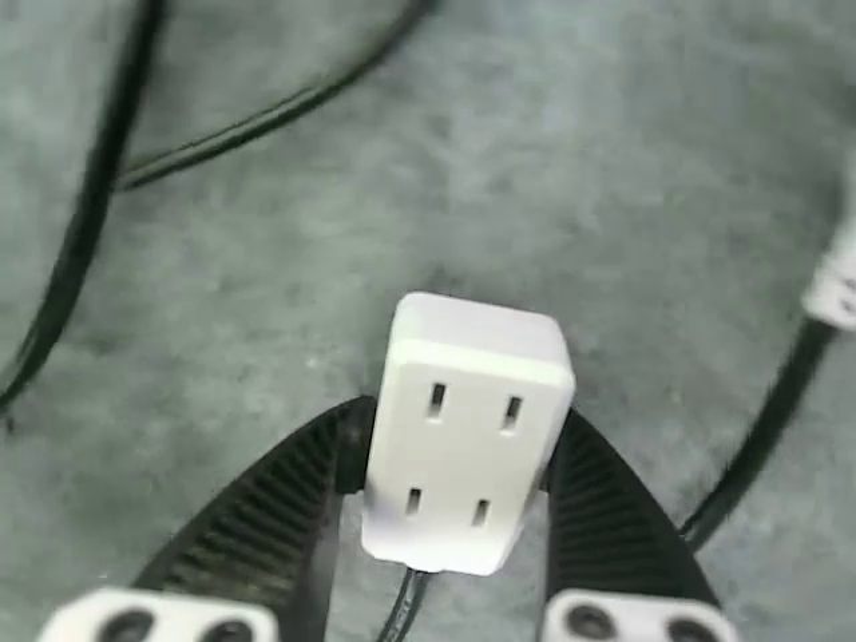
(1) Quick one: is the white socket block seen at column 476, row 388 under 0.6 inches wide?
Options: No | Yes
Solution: No
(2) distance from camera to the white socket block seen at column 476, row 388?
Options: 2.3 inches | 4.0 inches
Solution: 4.0 inches
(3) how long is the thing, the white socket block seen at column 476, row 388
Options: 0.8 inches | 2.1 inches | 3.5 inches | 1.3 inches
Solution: 2.1 inches
